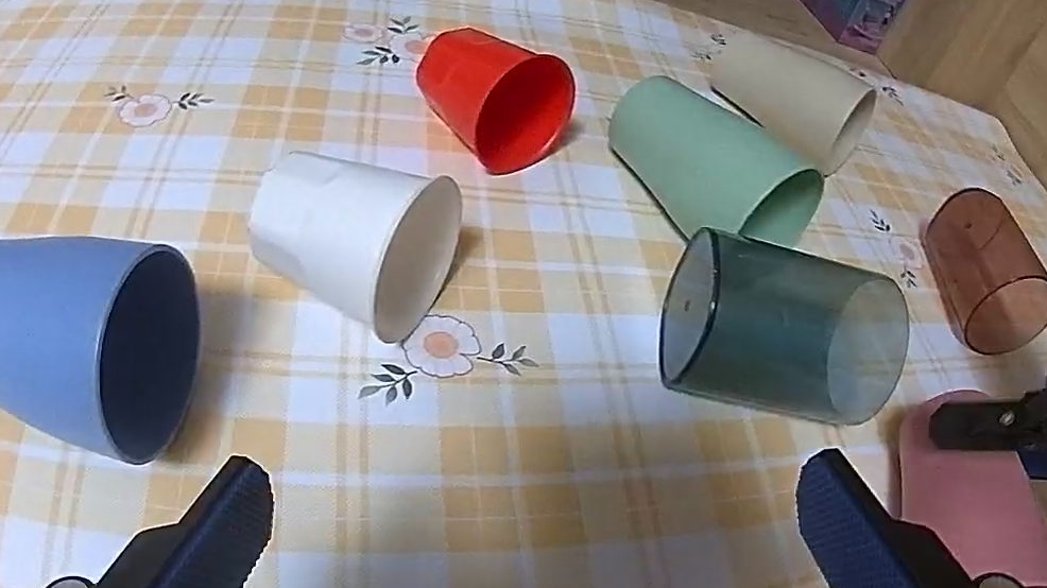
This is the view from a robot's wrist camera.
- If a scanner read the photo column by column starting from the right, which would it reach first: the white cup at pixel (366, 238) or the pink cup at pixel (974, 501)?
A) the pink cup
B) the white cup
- A)
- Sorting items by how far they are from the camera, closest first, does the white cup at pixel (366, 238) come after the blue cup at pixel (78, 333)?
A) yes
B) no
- A)
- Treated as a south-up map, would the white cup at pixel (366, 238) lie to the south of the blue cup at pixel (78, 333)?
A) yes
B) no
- A)
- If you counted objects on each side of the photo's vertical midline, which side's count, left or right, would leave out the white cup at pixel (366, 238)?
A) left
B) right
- B)
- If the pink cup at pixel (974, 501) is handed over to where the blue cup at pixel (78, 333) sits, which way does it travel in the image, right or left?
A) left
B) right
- A)
